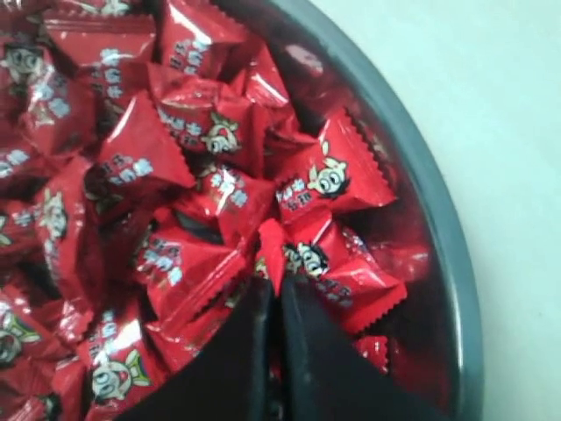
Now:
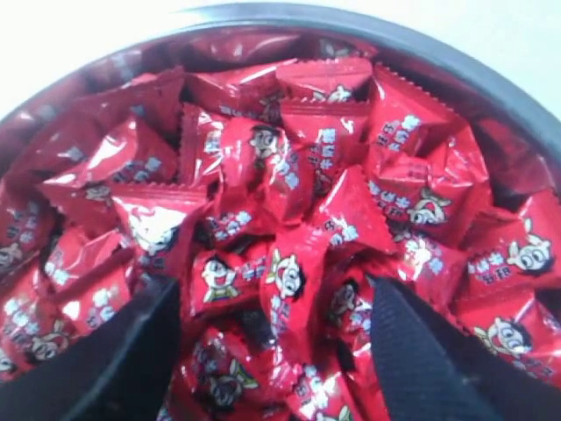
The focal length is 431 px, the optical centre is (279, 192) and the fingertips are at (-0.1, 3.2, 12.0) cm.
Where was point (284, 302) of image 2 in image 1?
[54, 245]
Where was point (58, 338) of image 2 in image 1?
out of view
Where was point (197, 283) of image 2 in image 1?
out of view
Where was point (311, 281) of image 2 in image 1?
[73, 219]
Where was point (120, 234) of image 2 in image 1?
out of view
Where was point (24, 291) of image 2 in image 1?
out of view
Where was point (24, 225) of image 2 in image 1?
out of view
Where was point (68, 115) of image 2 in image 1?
out of view
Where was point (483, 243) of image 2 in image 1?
[287, 170]
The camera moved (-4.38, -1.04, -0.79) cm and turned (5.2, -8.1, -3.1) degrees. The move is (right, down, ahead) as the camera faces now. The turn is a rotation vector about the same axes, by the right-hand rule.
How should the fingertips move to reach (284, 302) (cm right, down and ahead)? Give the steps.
Same point in image 1: (54, 245)
Lens distortion: small
With the camera's turn undone = (54, 245) rotated by (-5.2, 8.1, 3.1) degrees = (121, 271)
Parallax in x = 121 − 284 = -163 px
Pixels from centre = 121 − 279 = -158 px
Depth = (focal length × move right − pixels from centre × move ahead) / parallax = (431 × (-4.38) − (-158) × (-0.79)) / (-163) = (-1887.78 − 124.82) / (-163) = -2012.6 / (-163) = 12.3 cm
Right of the camera = (x − centre x) × depth / focal length = (284 − 279) × 12.3 / 431 = 0.1 cm
Down from the camera = (y − centre y) × depth / focal length = (302 − 192) × 12.3 / 431 = 3.1 cm
Offset = (right, down, depth) − fingertips = (0.1, 3.1, 12.3) − (-0.1, 3.2, 12.0) = (0.2, -0.1, 0.3) cm
Is that point where the fingertips would close? yes
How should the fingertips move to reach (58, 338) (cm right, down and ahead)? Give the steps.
Same point in image 1: out of view, so can't triangulate
Estimated depth ≈ 13.9 cm
Right of the camera ≈ -7.0 cm
Down from the camera ≈ 4.6 cm
Offset = (right, down, depth) − fingertips = (-7.0, 4.6, 13.9) − (-0.1, 3.2, 12.0) = (-6.9, 1.4, 1.9) cm
Is that point where the fingertips would close? no
